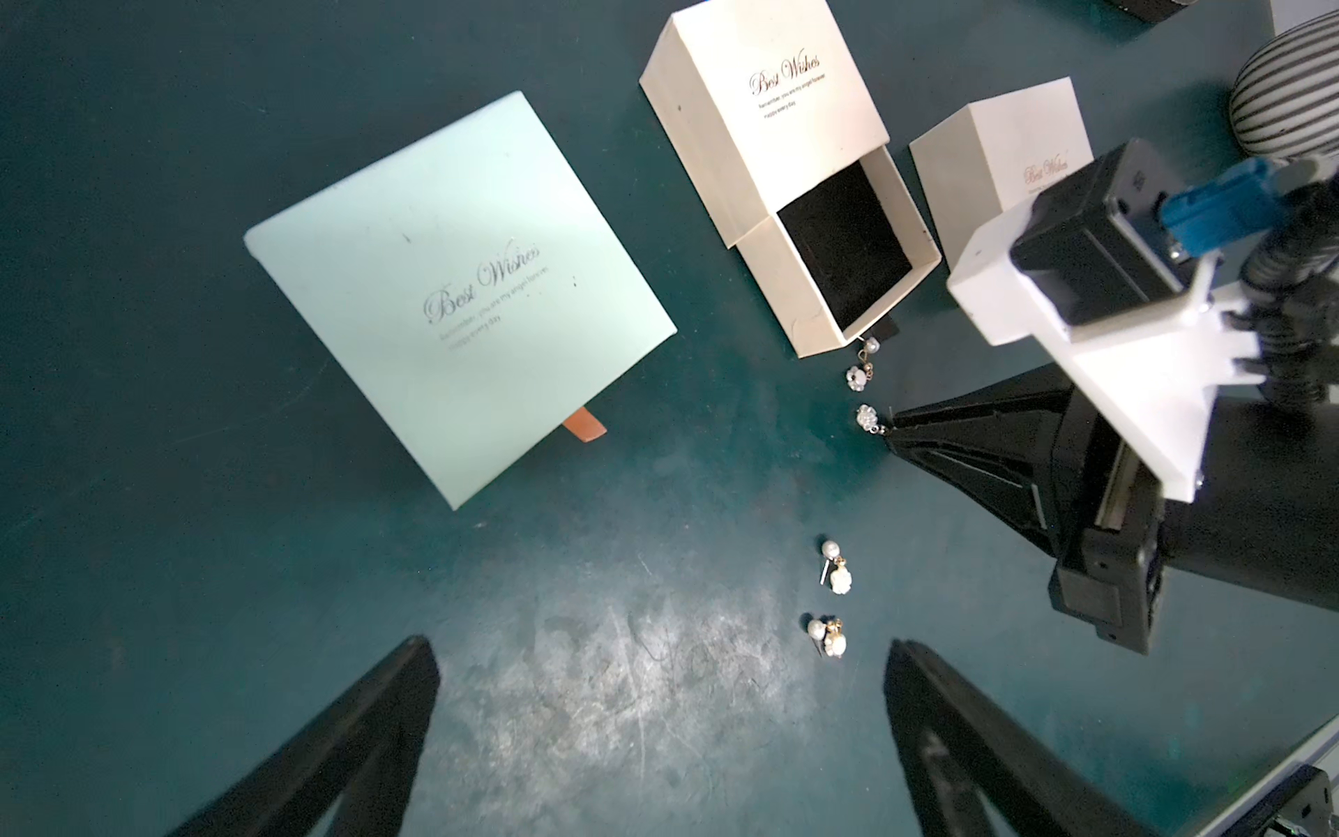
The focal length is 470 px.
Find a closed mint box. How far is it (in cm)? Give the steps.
Location: (457, 290)
Edge pixels: (347, 373), (586, 189)
Size in the image = sqrt((586 - 347)**2 + (373 - 189)**2) = 302 px
True size ~ 8.9 cm
Depth = focal length * true size / size in the image = 470 * 8.9 / 302 = 13.9 cm
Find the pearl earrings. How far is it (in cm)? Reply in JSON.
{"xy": [842, 579], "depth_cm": 22.2}
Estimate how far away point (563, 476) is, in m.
0.182
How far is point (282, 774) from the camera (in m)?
0.061
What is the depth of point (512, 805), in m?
0.168
